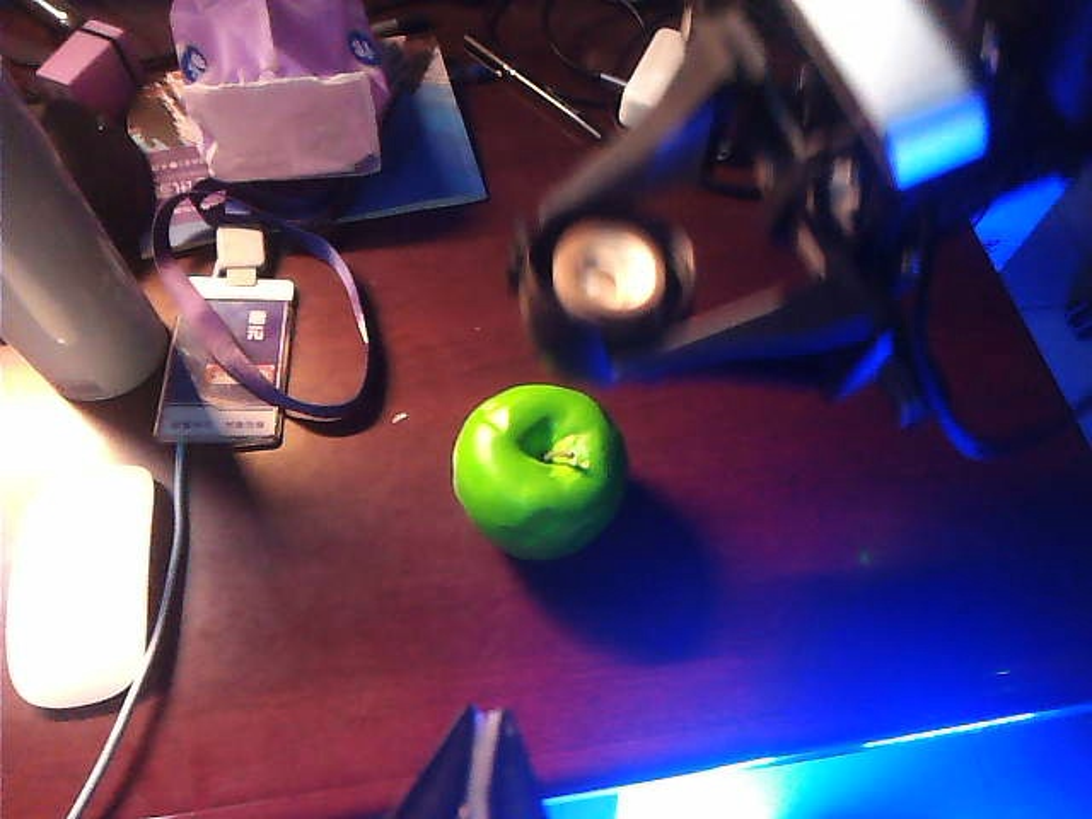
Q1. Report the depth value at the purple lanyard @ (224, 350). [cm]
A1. approx. 42.1 cm

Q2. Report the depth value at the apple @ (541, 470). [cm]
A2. approx. 33.3 cm

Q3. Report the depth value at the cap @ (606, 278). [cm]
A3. approx. 27.5 cm

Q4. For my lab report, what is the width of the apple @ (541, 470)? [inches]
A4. approx. 3.0 in

